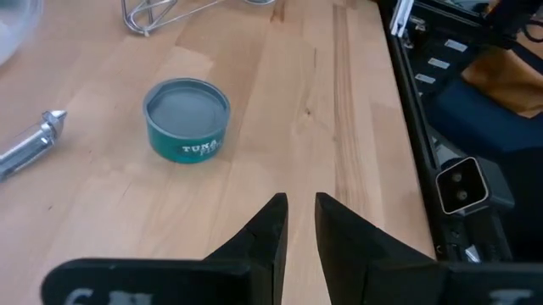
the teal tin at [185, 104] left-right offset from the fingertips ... Left 8.2 centimetres.
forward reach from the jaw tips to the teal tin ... 12.4 centimetres.
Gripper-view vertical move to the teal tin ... Up.
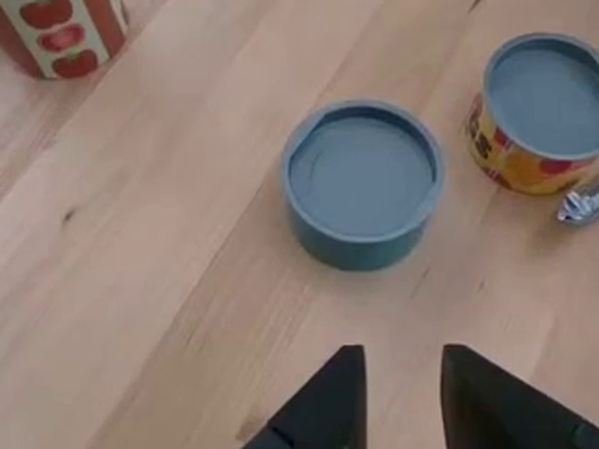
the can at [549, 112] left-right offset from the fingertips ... Right 7.5 centimetres.
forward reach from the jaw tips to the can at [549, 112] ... 17.1 centimetres.
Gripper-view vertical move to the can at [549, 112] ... Up.
